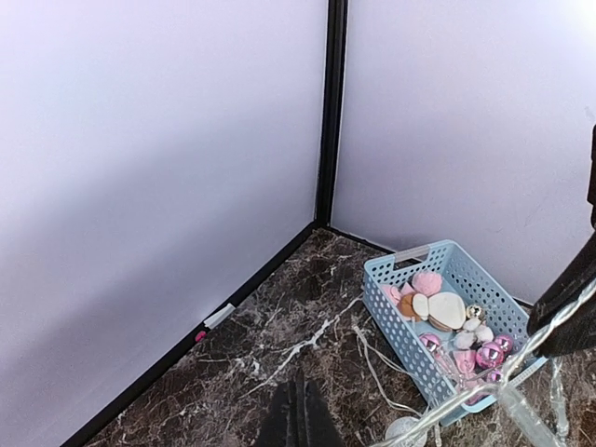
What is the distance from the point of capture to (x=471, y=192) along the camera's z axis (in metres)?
0.571

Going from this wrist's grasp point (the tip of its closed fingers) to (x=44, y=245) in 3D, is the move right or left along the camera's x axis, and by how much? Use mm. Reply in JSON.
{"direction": "left", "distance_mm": 249}

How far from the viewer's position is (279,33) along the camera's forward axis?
1.462 feet

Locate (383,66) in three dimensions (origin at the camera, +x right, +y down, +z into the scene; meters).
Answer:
(0.182, -0.310, 0.556)

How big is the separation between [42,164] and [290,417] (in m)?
0.298

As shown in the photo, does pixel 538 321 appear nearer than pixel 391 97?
Yes

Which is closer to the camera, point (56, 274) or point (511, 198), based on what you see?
point (56, 274)

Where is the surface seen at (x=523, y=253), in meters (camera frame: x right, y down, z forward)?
(0.495, 0.062, 0.550)

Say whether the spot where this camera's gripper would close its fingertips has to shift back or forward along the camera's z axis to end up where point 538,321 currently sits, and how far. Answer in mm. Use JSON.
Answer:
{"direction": "back", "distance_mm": 23}

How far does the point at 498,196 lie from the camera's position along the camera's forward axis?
54.0 cm

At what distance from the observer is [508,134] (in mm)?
475

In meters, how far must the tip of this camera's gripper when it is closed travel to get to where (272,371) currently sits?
0.380

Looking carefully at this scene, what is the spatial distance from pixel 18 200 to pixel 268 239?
470 mm

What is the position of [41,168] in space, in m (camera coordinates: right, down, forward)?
(-0.231, -0.052, 0.231)

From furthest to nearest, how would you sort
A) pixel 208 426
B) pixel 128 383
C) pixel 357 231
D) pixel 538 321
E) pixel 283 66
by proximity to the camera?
1. pixel 357 231
2. pixel 283 66
3. pixel 128 383
4. pixel 208 426
5. pixel 538 321

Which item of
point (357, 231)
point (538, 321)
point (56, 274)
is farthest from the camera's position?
point (357, 231)

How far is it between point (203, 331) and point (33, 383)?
0.287 meters

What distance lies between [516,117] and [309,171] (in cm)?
44.2

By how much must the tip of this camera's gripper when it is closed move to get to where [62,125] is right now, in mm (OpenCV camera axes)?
(-214, -147, 143)

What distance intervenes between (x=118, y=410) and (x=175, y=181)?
344 mm

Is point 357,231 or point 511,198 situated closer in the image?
point 511,198

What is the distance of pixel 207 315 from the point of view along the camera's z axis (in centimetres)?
53.3

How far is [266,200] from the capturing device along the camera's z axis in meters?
0.583

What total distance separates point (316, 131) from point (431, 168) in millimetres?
252

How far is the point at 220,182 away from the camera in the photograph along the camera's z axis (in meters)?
0.460

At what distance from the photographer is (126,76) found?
0.274m

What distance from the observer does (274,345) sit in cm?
47.3
